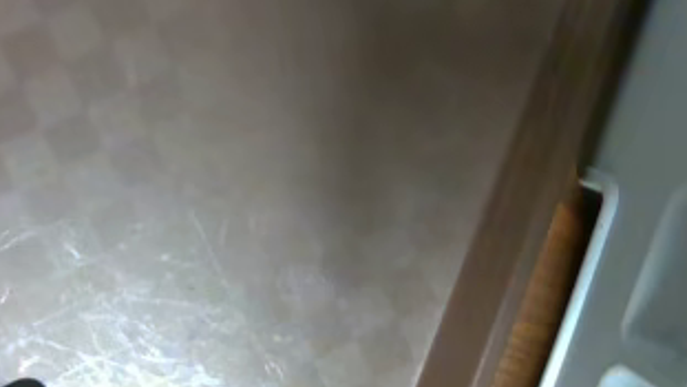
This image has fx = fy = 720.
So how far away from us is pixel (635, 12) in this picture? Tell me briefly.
Pixel (635, 12) appears at a camera distance of 183 mm.
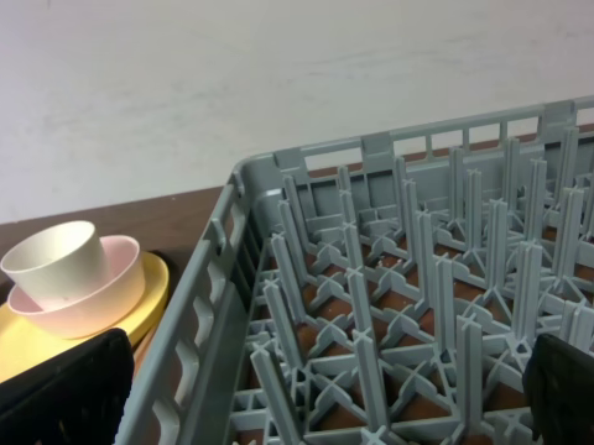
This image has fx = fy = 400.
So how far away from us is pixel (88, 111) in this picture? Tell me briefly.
Pixel (88, 111) appears at a camera distance of 586 mm.
